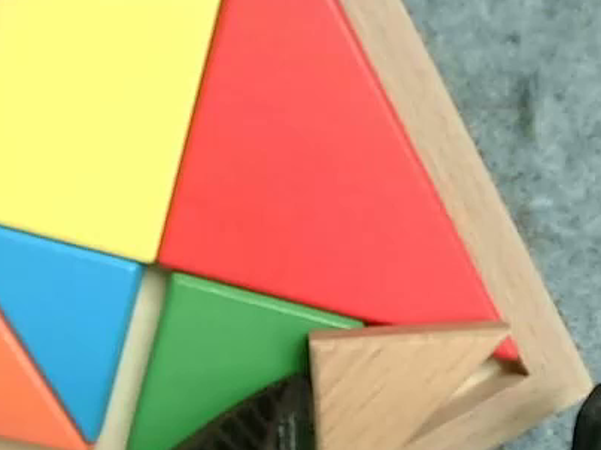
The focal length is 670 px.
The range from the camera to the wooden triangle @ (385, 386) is 115 millimetres.
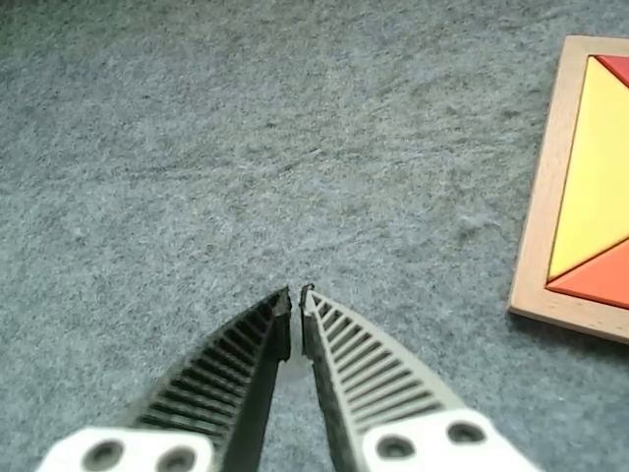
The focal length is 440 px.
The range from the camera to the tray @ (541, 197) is 162 millimetres.
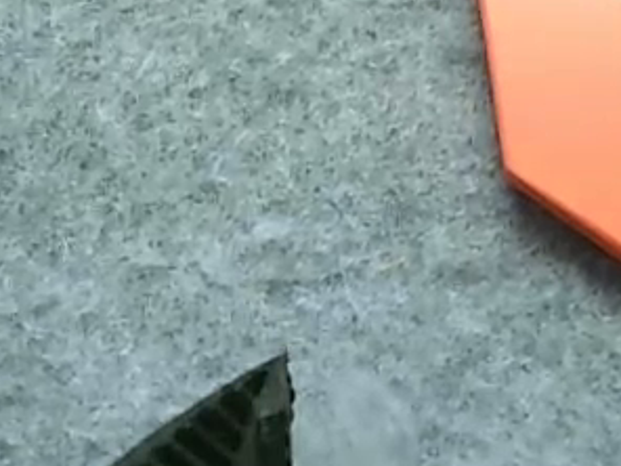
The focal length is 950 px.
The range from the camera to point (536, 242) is 153 millimetres.
